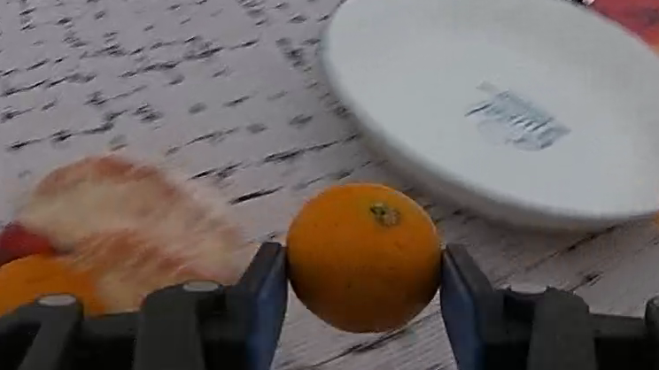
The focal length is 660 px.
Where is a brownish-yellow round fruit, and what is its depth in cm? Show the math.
Location: (361, 249)
Edge pixels: (364, 183), (364, 332)
Size in the image = 332 − 183 = 149 px
True size ≈ 3.4 cm
Depth = focal length × true size ÷ size in the image = 660 × 3.4 ÷ 149 = 15.1 cm
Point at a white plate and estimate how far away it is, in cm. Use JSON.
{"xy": [514, 101], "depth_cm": 35.8}
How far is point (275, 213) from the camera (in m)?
0.27
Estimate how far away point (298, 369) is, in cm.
20.8
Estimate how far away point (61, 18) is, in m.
0.35
